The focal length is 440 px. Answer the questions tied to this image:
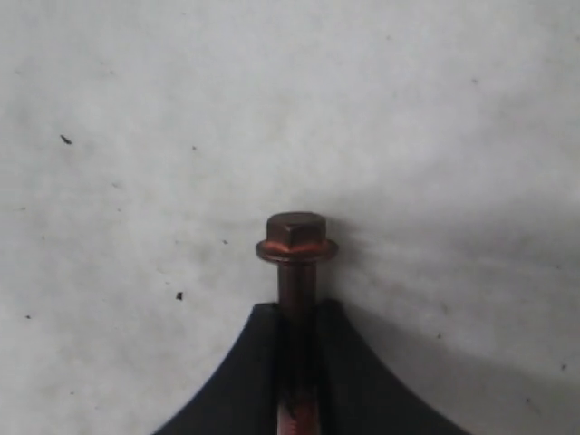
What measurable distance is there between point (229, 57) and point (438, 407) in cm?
10.8

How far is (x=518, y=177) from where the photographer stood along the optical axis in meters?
0.106

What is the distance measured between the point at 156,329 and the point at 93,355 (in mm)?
27

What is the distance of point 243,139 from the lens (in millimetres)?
126

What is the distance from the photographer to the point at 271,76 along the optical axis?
0.121 meters

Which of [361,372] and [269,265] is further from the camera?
[269,265]

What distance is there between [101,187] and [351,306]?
0.284 feet

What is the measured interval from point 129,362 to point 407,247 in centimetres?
9.6

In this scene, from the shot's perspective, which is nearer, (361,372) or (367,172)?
(361,372)

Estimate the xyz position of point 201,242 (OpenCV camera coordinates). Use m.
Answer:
(-0.028, 0.013, 0.133)

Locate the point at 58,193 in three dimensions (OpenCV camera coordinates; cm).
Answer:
(-7.8, -0.2, 14.8)

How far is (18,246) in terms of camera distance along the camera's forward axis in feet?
0.508

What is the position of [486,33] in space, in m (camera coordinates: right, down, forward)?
(0.045, -0.039, 0.105)

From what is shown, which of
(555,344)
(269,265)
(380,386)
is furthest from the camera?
(269,265)

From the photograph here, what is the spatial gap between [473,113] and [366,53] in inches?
1.19

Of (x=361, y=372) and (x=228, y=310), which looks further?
(x=228, y=310)

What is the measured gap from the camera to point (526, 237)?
106mm

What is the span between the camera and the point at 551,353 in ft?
0.348

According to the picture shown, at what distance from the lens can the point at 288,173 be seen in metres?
0.123

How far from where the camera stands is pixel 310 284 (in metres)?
0.102

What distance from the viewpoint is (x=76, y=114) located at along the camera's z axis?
0.465 feet

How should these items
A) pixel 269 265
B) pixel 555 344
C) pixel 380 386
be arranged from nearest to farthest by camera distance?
pixel 380 386
pixel 555 344
pixel 269 265
